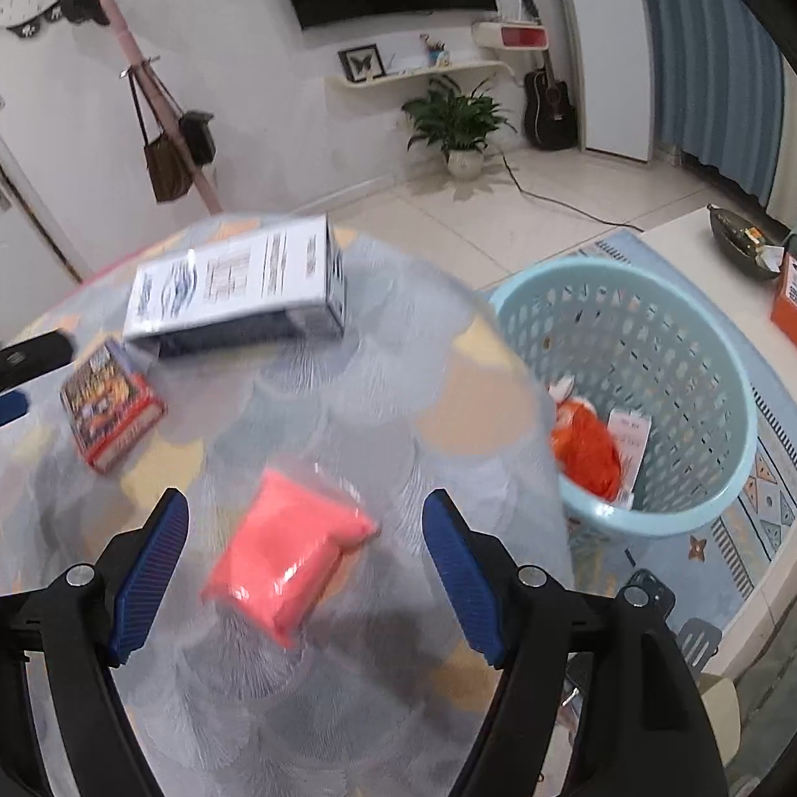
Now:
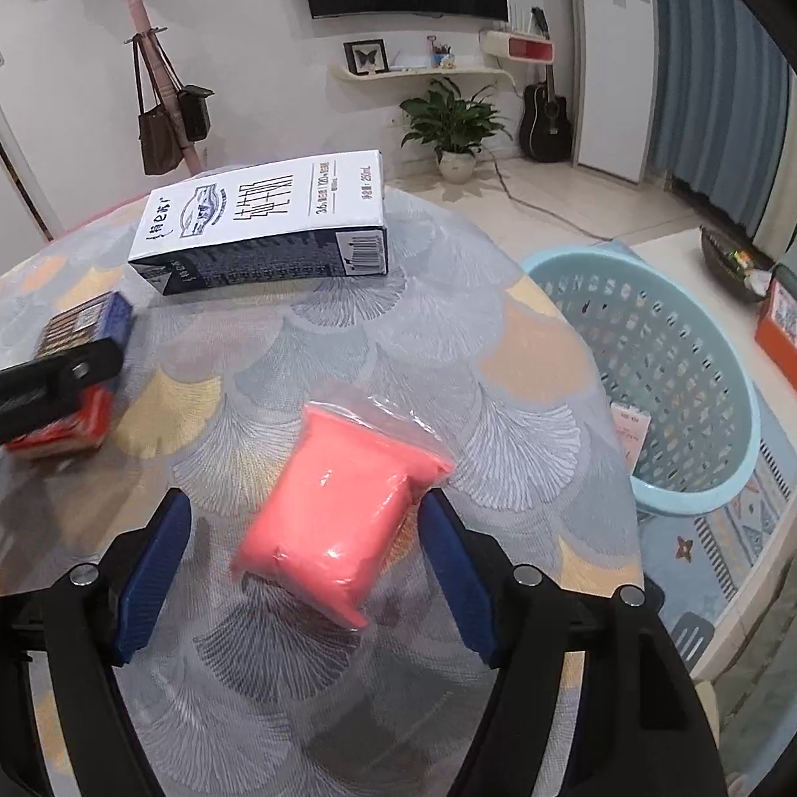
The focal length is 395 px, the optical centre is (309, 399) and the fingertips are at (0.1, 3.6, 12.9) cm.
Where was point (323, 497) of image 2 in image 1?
[270, 546]
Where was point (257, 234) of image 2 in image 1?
[221, 315]
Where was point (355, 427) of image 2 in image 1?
[298, 488]
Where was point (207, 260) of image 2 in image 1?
[187, 334]
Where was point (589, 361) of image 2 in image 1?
[533, 405]
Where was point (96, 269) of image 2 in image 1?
[104, 330]
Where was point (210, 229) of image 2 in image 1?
[185, 310]
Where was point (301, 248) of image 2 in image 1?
[261, 322]
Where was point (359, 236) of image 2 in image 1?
[304, 313]
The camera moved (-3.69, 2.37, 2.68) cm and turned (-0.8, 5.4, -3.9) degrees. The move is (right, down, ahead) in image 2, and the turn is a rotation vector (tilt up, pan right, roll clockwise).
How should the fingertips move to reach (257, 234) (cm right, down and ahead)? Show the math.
Match in image 1: (221, 315)
Lens distortion: small
Without the rotation = (221, 315) rotated by (0.8, -5.4, 3.9) degrees = (187, 300)
Parallax in x = 187 - 257 = -70 px
Pixels from centre = 187 - 309 = -122 px
Depth = (focal length × move right - pixels from centre × move ahead) / parallax = (395 × (-3.69) - (-122) × 2.68) / (-70) = (-1457.55 - (-326.96)) / (-70) = -1130.59 / (-70) = 16.2 cm
Right of the camera ≈ -2.3 cm
Down from the camera ≈ -7.2 cm
From the fingertips = (right, down, depth) - fingertips = (-2.3, -7.2, 16.2) - (0.1, 3.6, 12.9) = (-2.4, -10.8, 3.3) cm
Between the fingers? no
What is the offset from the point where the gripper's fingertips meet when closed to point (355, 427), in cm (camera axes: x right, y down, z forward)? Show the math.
Match in image 1: (298, 488)
Lens distortion: small
Without the rotation = (298, 488) rotated by (0.8, -5.4, 3.9) degrees = (255, 481)
Parallax in x = 255 - 355 = -100 px
Pixels from centre = 255 - 309 = -54 px
Depth = (focal length × move right - pixels from centre × move ahead) / parallax = (395 × (-3.69) - (-54) × 2.68) / (-100) = (-1457.55 - (-144.72)) / (-100) = -1312.83 / (-100) = 13.1 cm
Right of the camera = (x - centre x) × depth / focal length = (355 - 309) × 13.1 / 395 = 1.5 cm
Down from the camera = (y - centre y) × depth / focal length = (427 - 399) × 13.1 / 395 = 0.9 cm
From the fingertips = (right, down, depth) - fingertips = (1.5, 0.9, 13.1) - (0.1, 3.6, 12.9) = (1.4, -2.7, 0.2) cm
Between the fingers? no
